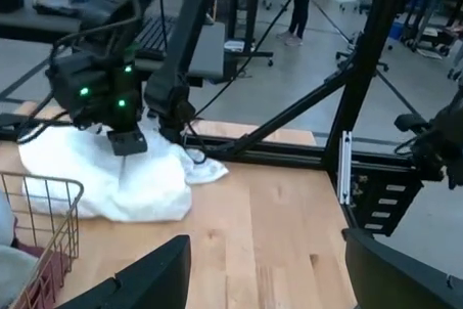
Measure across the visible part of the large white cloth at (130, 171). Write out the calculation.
True span ≈ 35.8 cm
Opposite edges: (28, 171), (227, 171)
Span in the image = 227 - 28 = 199 px
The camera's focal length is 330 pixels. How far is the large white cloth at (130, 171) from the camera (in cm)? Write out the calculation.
Depth = focal length * true span / span in the image = 330 * 35.8 / 199 = 59.4 cm
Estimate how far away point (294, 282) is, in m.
0.51
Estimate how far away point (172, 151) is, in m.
0.63
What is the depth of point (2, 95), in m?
2.54
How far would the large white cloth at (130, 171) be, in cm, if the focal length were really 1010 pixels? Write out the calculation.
Depth = focal length * true span / span in the image = 1010 * 35.8 / 199 = 181.7 cm
